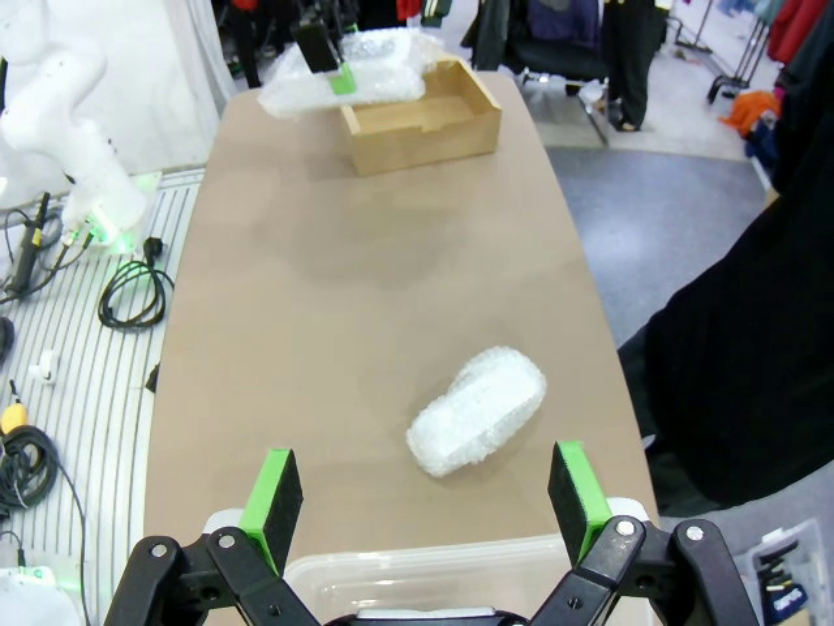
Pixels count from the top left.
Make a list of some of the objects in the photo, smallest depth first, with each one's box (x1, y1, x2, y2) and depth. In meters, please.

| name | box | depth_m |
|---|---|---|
| bubble wrap package | [258, 29, 443, 117] | 0.418 |
| clear plastic container | [285, 535, 653, 626] | 0.445 |
| bubble wrap package | [407, 347, 546, 477] | 0.466 |
| wooden box | [341, 59, 500, 175] | 0.816 |
| black chair | [464, 0, 609, 146] | 1.865 |
| orange cloth | [719, 91, 781, 138] | 2.236 |

